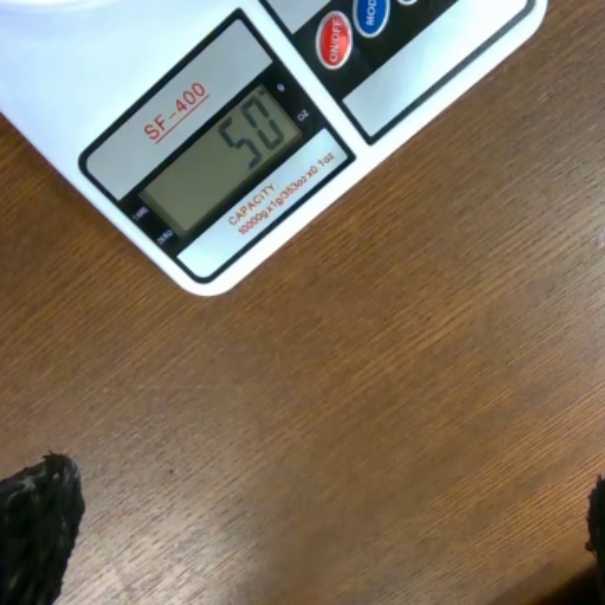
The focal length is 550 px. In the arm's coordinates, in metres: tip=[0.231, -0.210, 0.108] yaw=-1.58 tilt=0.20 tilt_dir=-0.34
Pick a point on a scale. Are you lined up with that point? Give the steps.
Scale: at (212, 110)
Where the gripper would land: (323, 309)
Error right in the image: about -0.035 m
Error up in the image: about 0.071 m
Image right, in the arm's axes = (cos(yaw), sin(yaw)) = (cos(-1.58), sin(-1.58)) = (-0.009, -1.000)
Image up, in the arm's axes = (-sin(yaw), cos(yaw)) = (1.000, -0.009)
Move = error right * image right + error up * image up = -0.035 * (-0.009, -1.000) + 0.071 * (1.000, -0.009) = (0.071, 0.034) m
Target = tip + move = (0.231, -0.210) + (0.071, 0.034) = (0.302, -0.176) m
Length of the move = sqrt(0.071^2 + 0.034^2) = 0.079 m
Lined up (within 0.02 m)? 0.079 >= 0.02, so no
